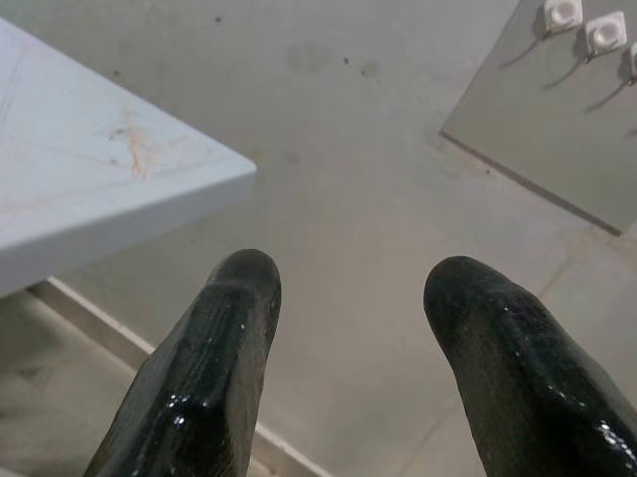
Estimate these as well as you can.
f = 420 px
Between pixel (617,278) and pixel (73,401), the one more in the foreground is pixel (617,278).
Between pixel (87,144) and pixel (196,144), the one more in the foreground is pixel (87,144).
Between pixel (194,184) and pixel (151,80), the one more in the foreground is pixel (194,184).
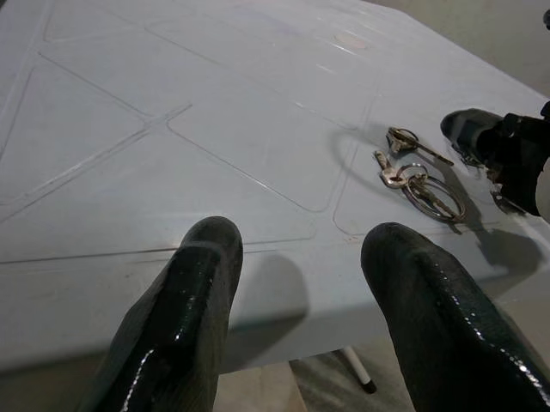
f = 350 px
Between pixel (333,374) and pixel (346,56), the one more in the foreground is pixel (346,56).
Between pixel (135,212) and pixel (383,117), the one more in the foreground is pixel (135,212).
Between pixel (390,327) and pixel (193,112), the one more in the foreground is pixel (390,327).
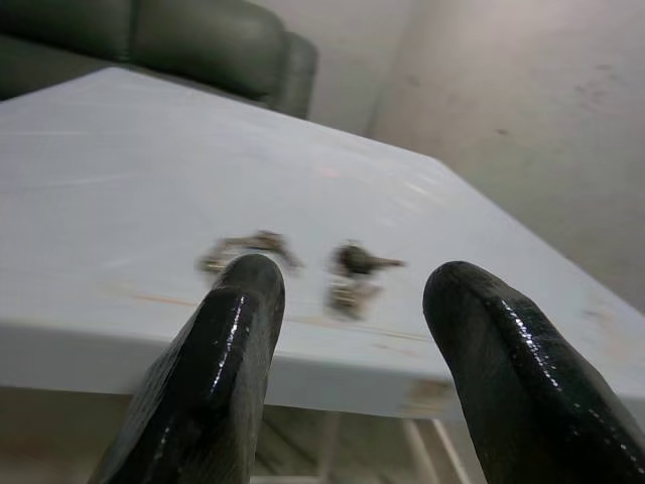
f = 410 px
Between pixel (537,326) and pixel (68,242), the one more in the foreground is pixel (537,326).
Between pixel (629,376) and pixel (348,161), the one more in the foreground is pixel (629,376).
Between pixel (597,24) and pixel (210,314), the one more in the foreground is pixel (210,314).
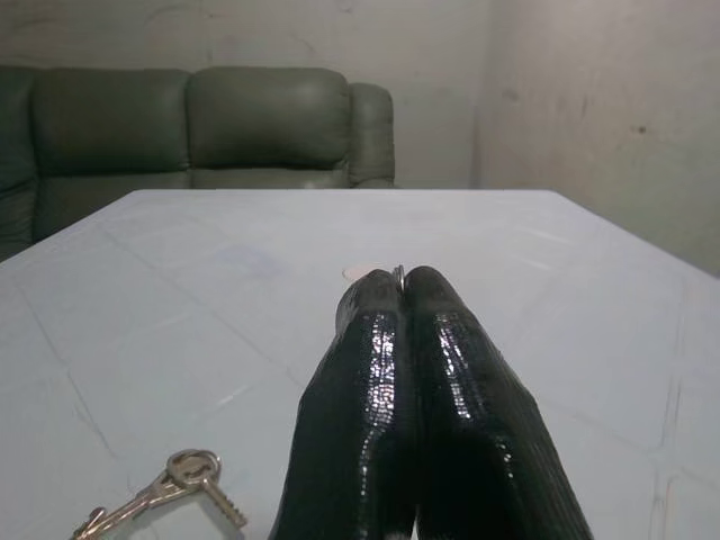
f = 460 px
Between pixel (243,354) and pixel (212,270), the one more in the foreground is pixel (243,354).
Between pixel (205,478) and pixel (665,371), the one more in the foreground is pixel (205,478).
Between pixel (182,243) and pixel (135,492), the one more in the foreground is pixel (135,492).
